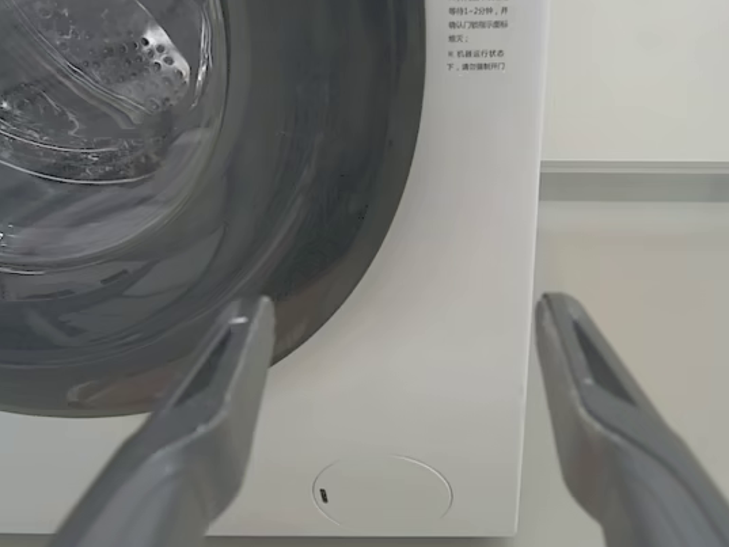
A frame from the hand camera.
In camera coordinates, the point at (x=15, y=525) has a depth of 0.58 metres.
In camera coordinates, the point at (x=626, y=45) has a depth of 0.85 metres.
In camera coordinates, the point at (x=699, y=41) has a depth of 0.83 metres.
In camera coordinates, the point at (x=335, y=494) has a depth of 0.52 metres.
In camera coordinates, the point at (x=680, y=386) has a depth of 0.69 metres.
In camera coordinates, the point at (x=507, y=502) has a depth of 0.51 metres.
